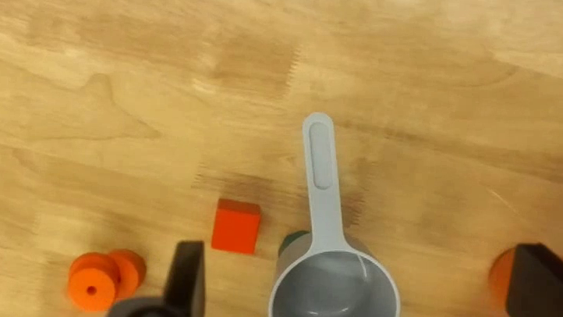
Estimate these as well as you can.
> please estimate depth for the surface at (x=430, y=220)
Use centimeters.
about 46.2 cm
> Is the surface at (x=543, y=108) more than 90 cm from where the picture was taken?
no
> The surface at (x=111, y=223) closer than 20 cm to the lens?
no
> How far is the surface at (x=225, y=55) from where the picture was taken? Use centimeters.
about 42.5 cm
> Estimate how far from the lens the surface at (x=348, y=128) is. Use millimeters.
about 442 mm
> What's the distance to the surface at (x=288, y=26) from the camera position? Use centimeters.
about 42.4 cm
